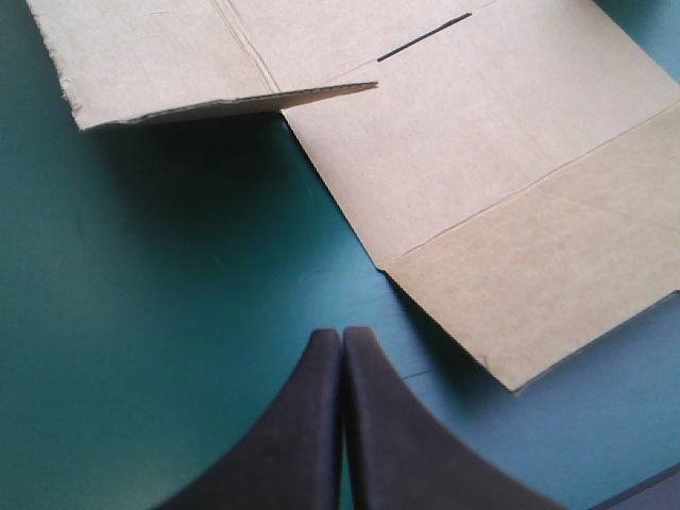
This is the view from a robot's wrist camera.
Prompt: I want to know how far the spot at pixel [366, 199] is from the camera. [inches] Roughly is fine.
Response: 10

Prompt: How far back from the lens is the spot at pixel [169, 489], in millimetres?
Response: 203

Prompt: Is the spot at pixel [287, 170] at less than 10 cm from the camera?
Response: No

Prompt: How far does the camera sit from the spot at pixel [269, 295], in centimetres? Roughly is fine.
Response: 23

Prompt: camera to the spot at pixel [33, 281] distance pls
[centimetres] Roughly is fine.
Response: 24

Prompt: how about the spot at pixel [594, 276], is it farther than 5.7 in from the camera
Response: Yes

